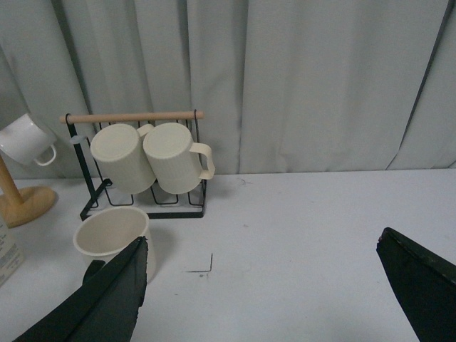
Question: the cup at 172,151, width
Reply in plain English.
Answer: In reality, the cup at 172,151 is 0.087 m wide.

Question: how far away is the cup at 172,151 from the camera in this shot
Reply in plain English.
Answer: Along the camera's viewing axis, the cup at 172,151 is 0.416 m out.

